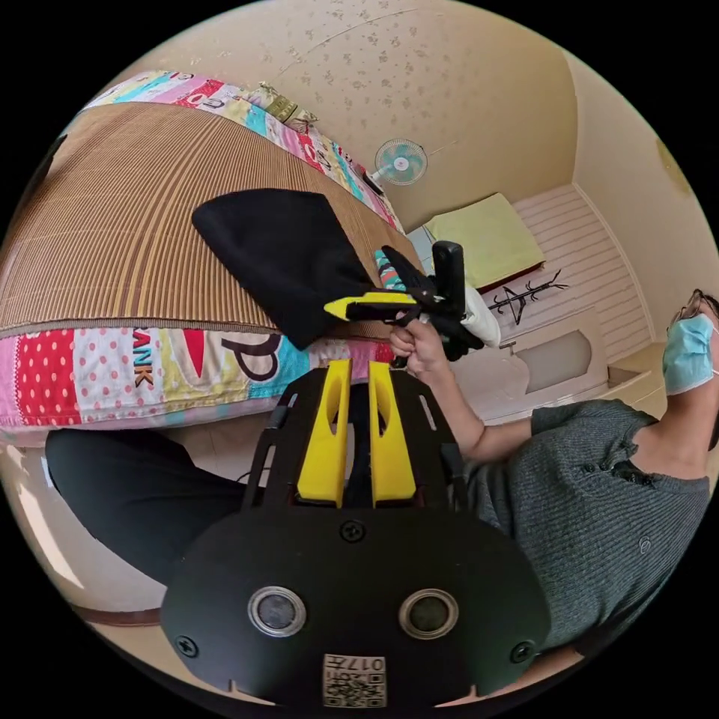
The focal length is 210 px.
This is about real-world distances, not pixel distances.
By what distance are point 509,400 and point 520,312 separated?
1058 millimetres

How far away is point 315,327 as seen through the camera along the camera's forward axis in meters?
0.39

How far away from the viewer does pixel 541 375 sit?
77.13 inches

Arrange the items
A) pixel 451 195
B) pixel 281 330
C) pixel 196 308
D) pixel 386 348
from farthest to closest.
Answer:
1. pixel 451 195
2. pixel 386 348
3. pixel 281 330
4. pixel 196 308

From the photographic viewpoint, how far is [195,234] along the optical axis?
0.832ft

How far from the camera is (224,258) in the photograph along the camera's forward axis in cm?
28.7

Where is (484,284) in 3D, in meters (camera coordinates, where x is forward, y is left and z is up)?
(2.082, -1.386, 0.951)

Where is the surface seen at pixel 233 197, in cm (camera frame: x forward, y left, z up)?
(29.2, 26.4, 34.3)

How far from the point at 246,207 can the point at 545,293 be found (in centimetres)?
293.2

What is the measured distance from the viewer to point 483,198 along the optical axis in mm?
1897

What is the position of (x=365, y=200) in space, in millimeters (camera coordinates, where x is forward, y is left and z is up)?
(1079, -12, 1044)

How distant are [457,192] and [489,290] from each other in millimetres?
1263

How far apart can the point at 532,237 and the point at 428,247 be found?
130.4 cm

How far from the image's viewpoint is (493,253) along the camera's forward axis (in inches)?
77.27

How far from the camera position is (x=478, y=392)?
2.33 m

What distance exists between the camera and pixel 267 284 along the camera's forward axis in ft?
1.08

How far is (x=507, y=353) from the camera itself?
2.15 metres

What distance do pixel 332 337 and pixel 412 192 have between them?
2322 millimetres

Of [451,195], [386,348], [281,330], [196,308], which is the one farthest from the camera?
[451,195]

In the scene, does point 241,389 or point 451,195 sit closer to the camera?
point 241,389

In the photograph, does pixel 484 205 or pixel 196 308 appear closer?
pixel 196 308

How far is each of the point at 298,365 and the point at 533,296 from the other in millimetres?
2805

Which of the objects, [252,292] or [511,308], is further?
[511,308]
